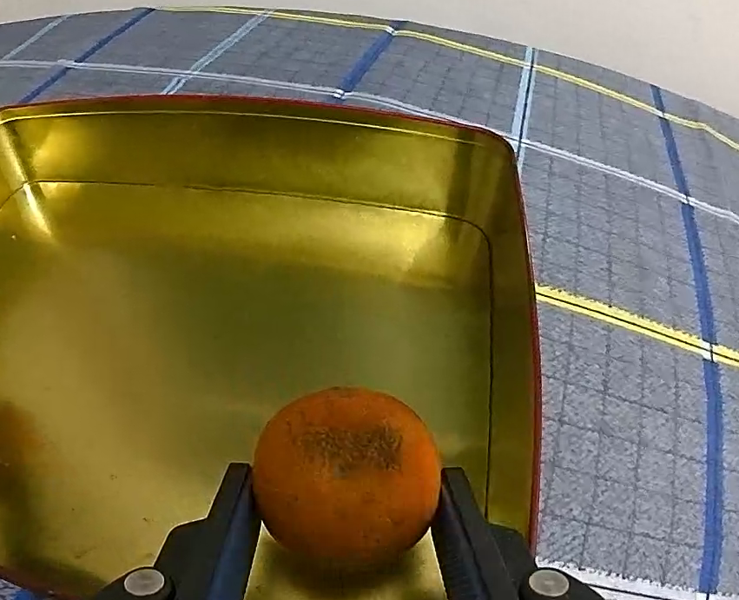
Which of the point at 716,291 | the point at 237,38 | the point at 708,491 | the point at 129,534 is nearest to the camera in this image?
the point at 129,534

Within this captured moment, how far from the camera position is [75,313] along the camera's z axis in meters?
0.186

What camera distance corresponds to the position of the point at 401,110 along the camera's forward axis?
28.9cm

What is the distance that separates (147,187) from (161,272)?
0.052 meters

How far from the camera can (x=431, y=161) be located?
0.650 feet

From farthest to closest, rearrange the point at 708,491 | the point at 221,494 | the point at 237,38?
the point at 237,38, the point at 708,491, the point at 221,494

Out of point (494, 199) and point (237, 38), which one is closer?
point (494, 199)

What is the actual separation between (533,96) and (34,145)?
290 mm

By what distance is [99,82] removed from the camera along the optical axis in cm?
30.5

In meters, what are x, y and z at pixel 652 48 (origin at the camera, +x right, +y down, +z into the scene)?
(0.282, -0.255, 0.436)

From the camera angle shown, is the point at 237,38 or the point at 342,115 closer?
the point at 342,115

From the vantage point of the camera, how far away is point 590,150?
0.932 feet

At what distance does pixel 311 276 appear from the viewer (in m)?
0.205

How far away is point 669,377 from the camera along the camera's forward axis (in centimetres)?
18.9

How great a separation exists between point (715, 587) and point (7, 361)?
27.1cm

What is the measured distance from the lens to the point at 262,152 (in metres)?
0.208

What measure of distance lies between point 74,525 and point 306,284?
12.1cm

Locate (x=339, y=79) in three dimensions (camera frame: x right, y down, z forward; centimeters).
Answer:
(-1.7, -13.6, 30.8)

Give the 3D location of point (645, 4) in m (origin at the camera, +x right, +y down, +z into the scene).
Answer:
(0.266, -0.288, 0.407)

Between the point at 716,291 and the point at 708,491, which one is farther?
the point at 716,291

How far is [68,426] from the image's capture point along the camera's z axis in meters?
0.157

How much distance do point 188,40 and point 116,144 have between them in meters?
0.183

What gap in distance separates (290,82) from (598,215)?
19.1 cm
